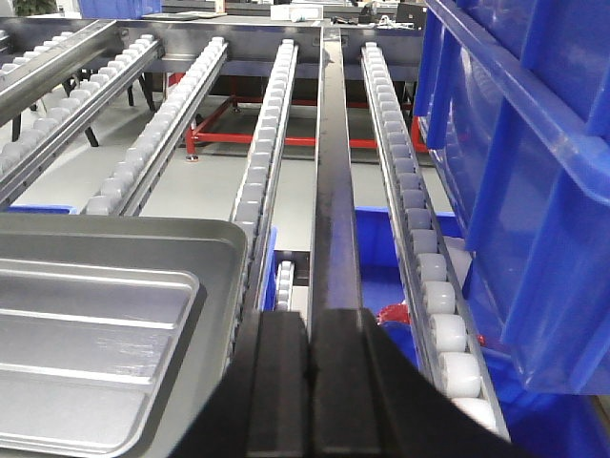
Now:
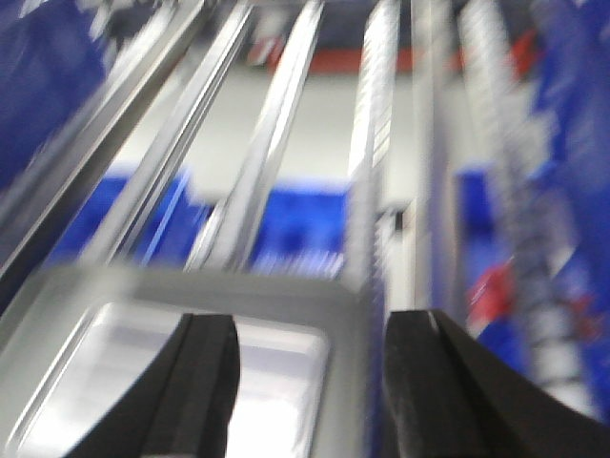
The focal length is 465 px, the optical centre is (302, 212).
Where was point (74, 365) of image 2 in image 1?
out of view
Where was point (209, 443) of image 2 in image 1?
on the gripper
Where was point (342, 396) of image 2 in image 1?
[210, 320]
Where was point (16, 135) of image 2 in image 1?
out of view
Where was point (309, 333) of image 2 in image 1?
[179, 271]
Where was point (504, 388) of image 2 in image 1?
on the gripper
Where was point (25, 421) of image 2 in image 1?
out of view
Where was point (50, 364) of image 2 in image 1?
out of view
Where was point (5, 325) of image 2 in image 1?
out of view
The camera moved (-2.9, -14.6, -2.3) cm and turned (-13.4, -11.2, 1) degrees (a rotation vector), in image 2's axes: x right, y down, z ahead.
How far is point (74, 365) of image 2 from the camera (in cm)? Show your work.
Same point in image 1: out of view, so can't triangulate
Depth ≈ 42.0 cm
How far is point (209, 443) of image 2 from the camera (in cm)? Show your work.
Same point in image 1: it moves with the camera, so can't triangulate
Depth ≈ 8.0 cm
